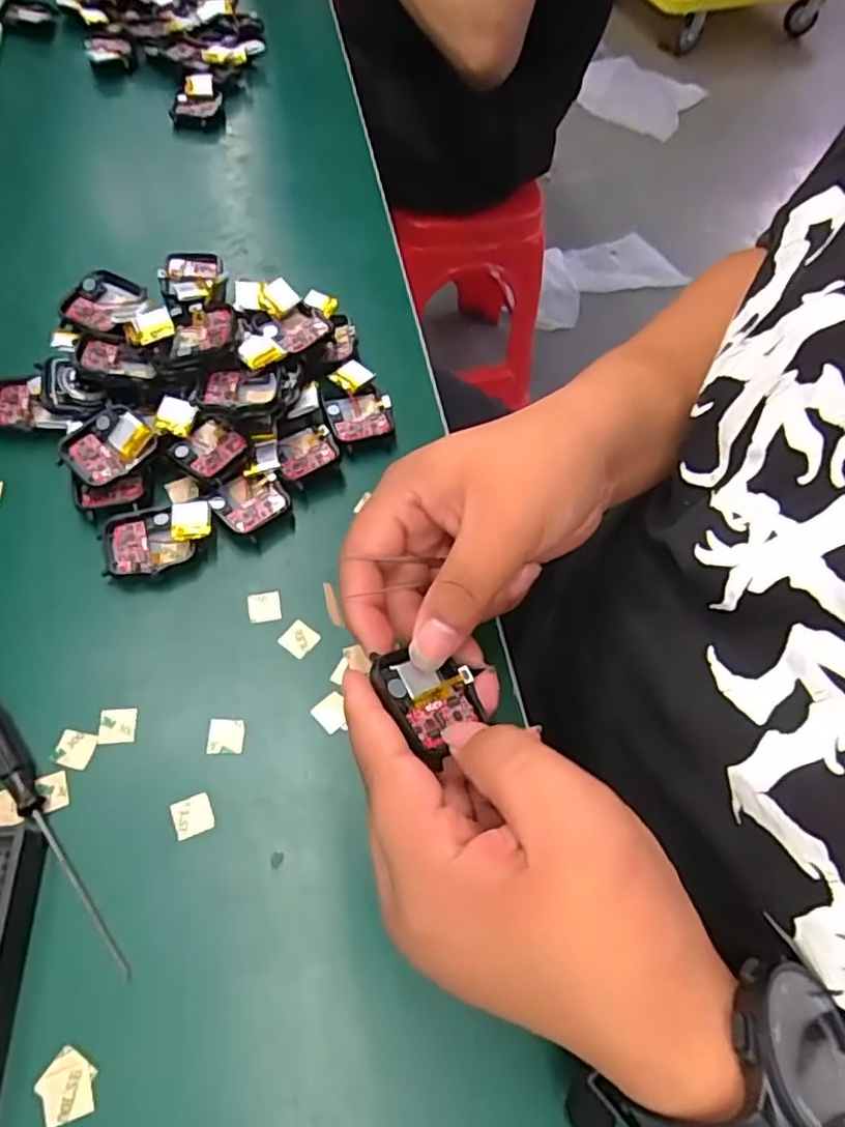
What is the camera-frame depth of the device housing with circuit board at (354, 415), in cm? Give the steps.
Edge pixels: (329, 424), (391, 411)
Actual span across the view ≈ 3.8 cm
Span in the image = √((391 - 329)² + (424 - 411)²) = 63 px
Focal length ≈ 670 px
Distance from the camera = focal length × actual span / span in the image = 670 × 3.8 / 63 = 40.4 cm
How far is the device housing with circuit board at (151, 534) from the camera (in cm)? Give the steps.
Edge pixels: (105, 552), (212, 529)
Actual span across the view ≈ 5.5 cm
Span in the image = √((212 - 105)² + (552 - 529)²) = 109 px
Distance from the camera = focal length × actual span / span in the image = 670 × 5.5 / 109 = 33.8 cm
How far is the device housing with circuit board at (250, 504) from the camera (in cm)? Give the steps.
Edge pixels: (218, 519), (280, 481)
Actual span across the view ≈ 3.9 cm
Span in the image = √((280 - 218)² + (519 - 481)²) = 73 px
Distance from the camera = focal length × actual span / span in the image = 670 × 3.9 / 73 = 35.8 cm
